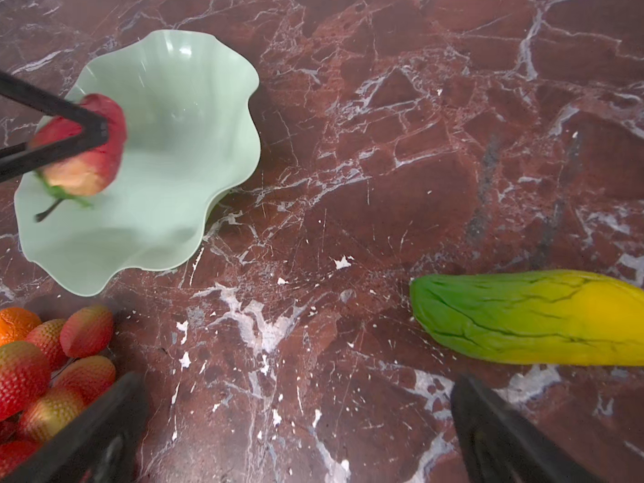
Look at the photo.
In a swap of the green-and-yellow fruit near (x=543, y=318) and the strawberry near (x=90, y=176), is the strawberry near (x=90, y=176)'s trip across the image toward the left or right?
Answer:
right
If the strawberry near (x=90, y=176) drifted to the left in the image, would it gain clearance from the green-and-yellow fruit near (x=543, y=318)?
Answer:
yes
